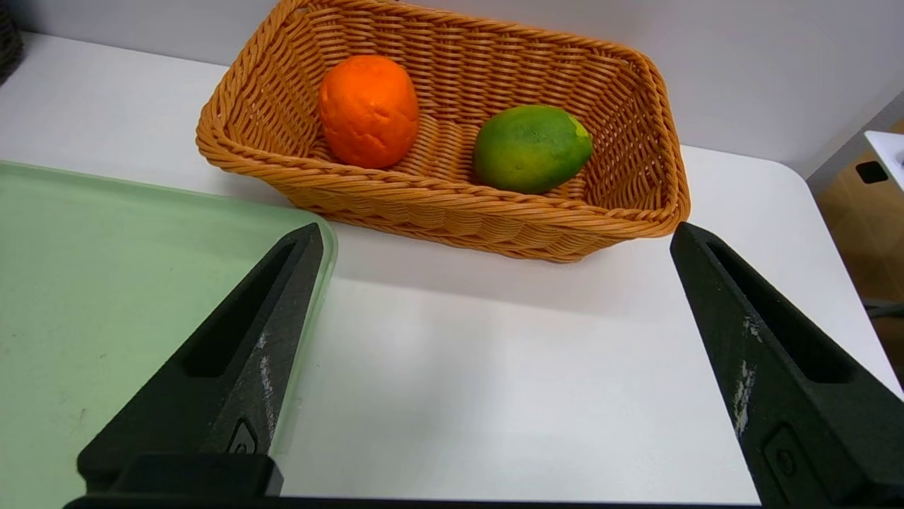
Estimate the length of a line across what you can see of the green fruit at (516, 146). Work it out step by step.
Physical span ~ 8.1 cm
Opposite edges: (476, 140), (588, 157)
Span in pixels = sqrt((588 - 476)**2 + (157 - 140)**2) = 113 px
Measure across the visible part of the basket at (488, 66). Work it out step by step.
Physical span ~ 29.7 cm
Opposite edges: (218, 86), (684, 171)
Span in pixels = sqrt((684 - 218)**2 + (171 - 86)**2) = 474 px
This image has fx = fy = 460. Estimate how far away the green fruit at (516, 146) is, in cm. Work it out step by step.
Depth = focal length * physical span / span in pixels = 460 * 8.1 / 113 = 33.0 cm
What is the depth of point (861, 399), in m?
0.073
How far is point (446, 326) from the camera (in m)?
0.313
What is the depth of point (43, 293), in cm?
28.6
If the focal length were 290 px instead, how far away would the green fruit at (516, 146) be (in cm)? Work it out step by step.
Depth = focal length * physical span / span in pixels = 290 * 8.1 / 113 = 20.8 cm
